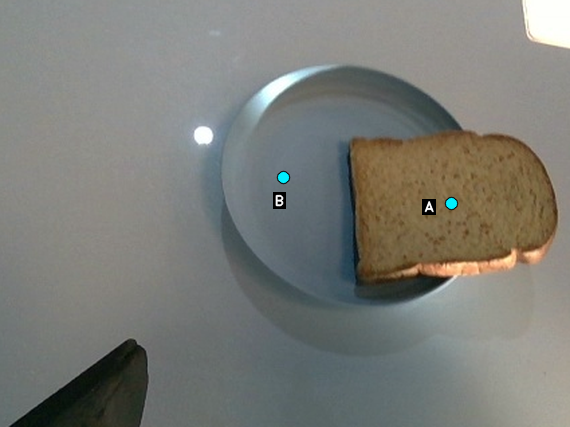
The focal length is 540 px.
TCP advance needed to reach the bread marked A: 27 cm
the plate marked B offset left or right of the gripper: left: 3 cm
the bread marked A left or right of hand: right
